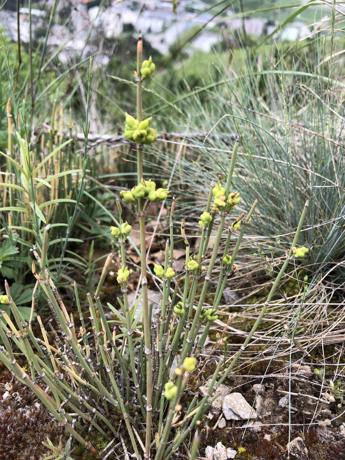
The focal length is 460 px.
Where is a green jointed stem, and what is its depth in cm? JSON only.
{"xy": [212, 260], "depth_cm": 30.9}
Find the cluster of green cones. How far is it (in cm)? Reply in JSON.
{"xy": [139, 130], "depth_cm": 26.0}
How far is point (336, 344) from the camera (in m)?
0.438
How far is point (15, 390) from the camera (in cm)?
41.4
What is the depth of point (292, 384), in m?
0.406
